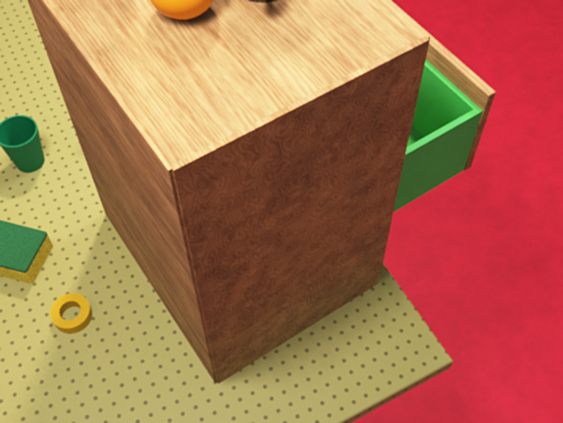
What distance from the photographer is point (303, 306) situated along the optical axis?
3.366 feet

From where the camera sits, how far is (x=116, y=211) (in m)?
1.069

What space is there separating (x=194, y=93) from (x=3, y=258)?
0.579 metres

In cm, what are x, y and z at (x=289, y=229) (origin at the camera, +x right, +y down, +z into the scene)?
(1.0, 2.1, 83.9)

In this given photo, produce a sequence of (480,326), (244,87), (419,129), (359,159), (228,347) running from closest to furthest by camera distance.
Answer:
(244,87) < (359,159) < (228,347) < (419,129) < (480,326)

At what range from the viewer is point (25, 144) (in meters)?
1.192

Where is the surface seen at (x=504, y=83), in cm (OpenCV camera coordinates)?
(72.3, -41.5, 238.5)

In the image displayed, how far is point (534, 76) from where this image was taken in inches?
94.58

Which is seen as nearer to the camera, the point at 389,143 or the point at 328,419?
the point at 389,143

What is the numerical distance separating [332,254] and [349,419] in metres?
0.243

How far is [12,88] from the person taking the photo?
4.506 ft

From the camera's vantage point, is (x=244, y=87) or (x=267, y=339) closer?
(x=244, y=87)

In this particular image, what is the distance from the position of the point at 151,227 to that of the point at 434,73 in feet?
1.392

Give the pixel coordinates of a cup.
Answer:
[19,134]

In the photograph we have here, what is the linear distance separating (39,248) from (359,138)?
589mm

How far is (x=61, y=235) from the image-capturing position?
1.189 meters

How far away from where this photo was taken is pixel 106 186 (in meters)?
1.038

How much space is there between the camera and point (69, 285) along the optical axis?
1.137 m
